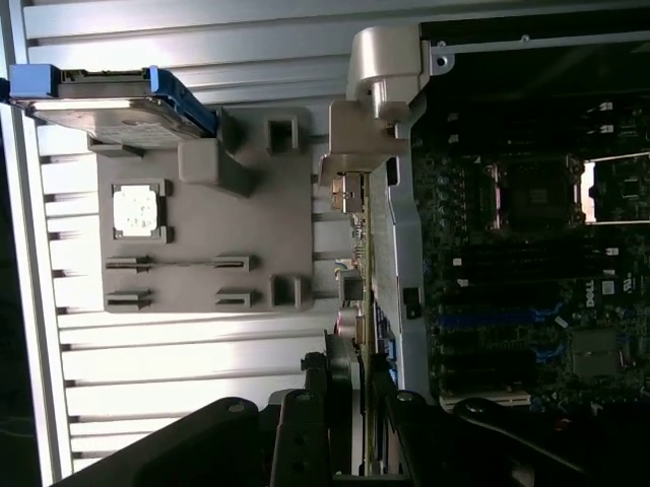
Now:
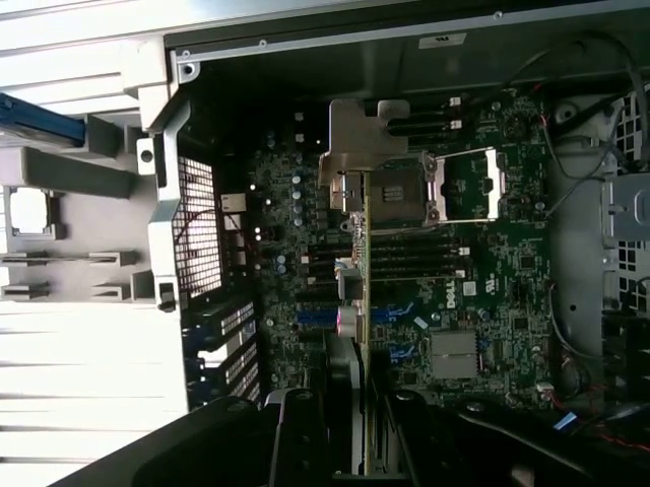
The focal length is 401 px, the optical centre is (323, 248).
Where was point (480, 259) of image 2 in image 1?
[620, 259]
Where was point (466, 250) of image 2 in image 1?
[615, 250]
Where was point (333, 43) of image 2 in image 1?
[595, 42]
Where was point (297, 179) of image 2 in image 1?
[445, 179]
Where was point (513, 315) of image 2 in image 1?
[648, 312]
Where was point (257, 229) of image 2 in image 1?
hidden
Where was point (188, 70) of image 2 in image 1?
[440, 62]
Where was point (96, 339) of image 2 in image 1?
[204, 351]
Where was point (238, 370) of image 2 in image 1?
hidden
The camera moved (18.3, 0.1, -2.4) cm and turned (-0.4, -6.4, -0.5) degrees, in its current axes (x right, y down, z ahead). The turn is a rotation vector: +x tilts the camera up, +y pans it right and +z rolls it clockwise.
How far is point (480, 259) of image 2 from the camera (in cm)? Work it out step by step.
In image 1: (620, 259)
Lens distortion: small
Without the rotation = (620, 259) rotated by (0.4, 6.4, 0.5) degrees = (696, 260)
Parallax in x = 696 - 480 = 216 px
Pixels from centre = 696 - 323 = 373 px
Depth = (focal length · move right - pixels from centre · move ahead) / parallax = (401 · 18.3 - 373 · (-2.4)) / 216 = (7338.3 - (-895.2)) / 216 = 8233.5 / 216 = 38.1 cm
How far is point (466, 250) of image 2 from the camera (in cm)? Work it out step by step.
In image 1: (615, 250)
Lens distortion: small
Without the rotation = (615, 250) rotated by (0.4, 6.4, 0.5) degrees = (690, 250)
Parallax in x = 690 - 466 = 224 px
Pixels from centre = 690 - 323 = 367 px
Depth = (focal length · move right - pixels from centre · move ahead) / parallax = (401 · 18.3 - 367 · (-2.4)) / 224 = (7338.3 - (-880.8)) / 224 = 8219.1 / 224 = 36.7 cm
